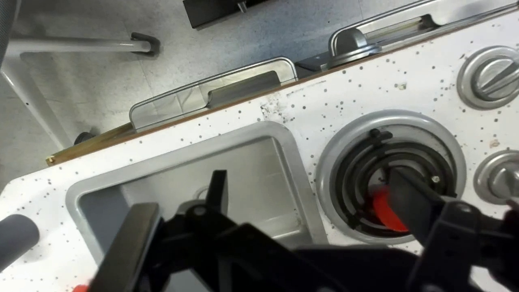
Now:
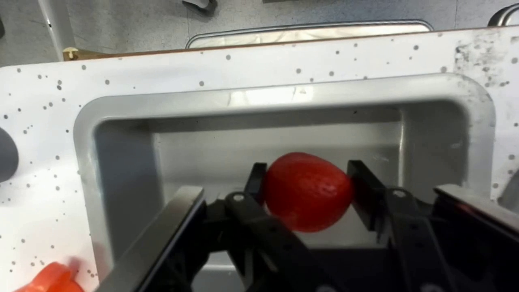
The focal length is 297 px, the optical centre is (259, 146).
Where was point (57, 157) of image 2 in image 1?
[61, 223]
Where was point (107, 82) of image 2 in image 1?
[76, 172]
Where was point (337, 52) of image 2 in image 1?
[199, 124]
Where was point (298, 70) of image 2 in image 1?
[182, 139]
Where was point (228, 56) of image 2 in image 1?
[140, 141]
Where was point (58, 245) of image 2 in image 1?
[79, 275]
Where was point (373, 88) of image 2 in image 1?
[224, 139]
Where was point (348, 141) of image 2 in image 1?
[245, 158]
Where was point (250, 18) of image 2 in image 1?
[191, 47]
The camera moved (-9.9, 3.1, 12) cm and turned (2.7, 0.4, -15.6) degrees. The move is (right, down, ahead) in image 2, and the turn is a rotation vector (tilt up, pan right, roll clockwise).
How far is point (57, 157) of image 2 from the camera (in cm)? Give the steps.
In image 1: (61, 223)
Lens distortion: small
Corrected for the turn = (61, 223) rotated by (-2.7, -0.4, 15.6) degrees = (41, 181)
Shift in y = 181 - 157 = 24 px
Pixels from centre = 181 - 146 = 35 px
Depth = (focal length * move down - pixels from centre * move ahead) / shift = (297 * 3.1 - 35 * 12) / 24 = (920.7 - 420) / 24 = 500.7 / 24 = 20.9 cm
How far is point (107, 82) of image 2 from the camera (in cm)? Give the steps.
In image 1: (76, 172)
Lens distortion: small
Corrected for the turn = (76, 172) rotated by (-2.7, -0.4, 15.6) degrees = (71, 135)
Shift in y = 135 - 82 = 53 px
Pixels from centre = 135 - 146 = -11 px
Depth = (focal length * move down - pixels from centre * move ahead) / shift = (297 * 3.1 - (-11) * 12) / 53 = (920.7 - (-132)) / 53 = 1052.7 / 53 = 19.9 cm
